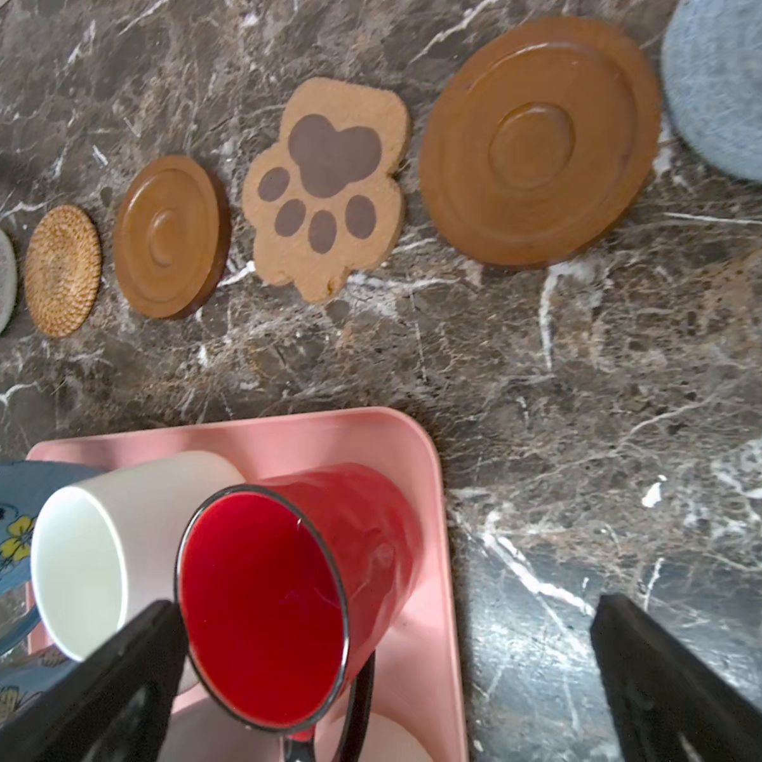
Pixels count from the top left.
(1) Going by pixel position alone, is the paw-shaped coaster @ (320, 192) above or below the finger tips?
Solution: above
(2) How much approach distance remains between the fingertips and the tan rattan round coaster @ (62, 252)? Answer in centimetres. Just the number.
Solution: 31.6
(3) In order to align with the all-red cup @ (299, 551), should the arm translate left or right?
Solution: left
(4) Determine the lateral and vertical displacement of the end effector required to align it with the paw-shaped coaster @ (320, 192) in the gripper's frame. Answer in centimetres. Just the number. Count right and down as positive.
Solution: [-3.8, -6.6]
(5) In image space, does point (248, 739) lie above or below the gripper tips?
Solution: below
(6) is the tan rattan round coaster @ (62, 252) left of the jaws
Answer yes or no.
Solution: yes
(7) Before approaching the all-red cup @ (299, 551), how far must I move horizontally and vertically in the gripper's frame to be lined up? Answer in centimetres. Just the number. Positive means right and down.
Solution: [-5.0, 10.8]
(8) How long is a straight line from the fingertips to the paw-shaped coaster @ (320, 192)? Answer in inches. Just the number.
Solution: 9.0
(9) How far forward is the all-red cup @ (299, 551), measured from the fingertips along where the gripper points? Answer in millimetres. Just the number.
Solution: 118
